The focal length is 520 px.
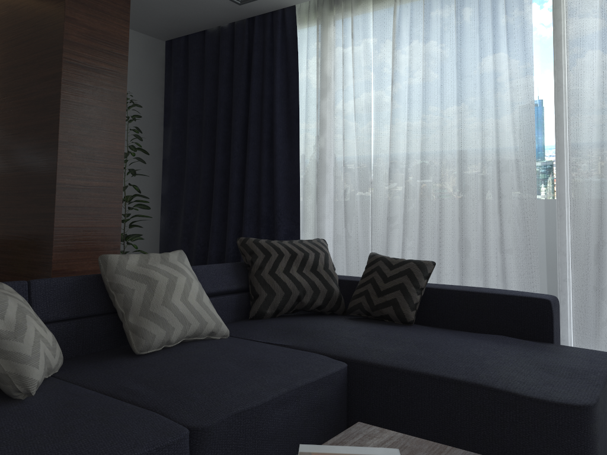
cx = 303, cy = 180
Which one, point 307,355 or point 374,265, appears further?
point 374,265

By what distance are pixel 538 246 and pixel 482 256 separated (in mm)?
335

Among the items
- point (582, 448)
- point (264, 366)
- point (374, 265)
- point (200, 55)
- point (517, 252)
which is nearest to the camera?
point (582, 448)

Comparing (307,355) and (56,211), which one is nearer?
(307,355)

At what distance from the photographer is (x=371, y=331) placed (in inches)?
95.1

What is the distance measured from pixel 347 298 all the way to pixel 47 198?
73.7 inches

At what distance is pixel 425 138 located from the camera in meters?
3.52

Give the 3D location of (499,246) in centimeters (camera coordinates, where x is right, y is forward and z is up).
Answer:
(121, 322, -41)

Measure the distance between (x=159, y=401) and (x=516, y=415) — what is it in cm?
115

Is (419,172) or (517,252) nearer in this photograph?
(517,252)

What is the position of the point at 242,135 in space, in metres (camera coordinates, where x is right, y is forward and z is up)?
(-0.52, 4.44, 0.38)

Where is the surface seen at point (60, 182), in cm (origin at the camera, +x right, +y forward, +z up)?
(-143, 308, -1)

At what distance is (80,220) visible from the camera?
3.18 m

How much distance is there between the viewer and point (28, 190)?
3.23 meters

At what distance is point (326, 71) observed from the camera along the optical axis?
4.08m

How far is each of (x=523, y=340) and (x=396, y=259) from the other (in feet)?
2.57

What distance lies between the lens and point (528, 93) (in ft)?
10.4

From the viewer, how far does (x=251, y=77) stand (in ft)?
14.3

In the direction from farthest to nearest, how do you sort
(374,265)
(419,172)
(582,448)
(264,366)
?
(419,172)
(374,265)
(264,366)
(582,448)

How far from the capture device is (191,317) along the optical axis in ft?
7.24

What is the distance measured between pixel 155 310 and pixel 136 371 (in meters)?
0.30

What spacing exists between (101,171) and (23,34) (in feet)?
3.47

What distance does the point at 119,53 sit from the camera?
3.43m
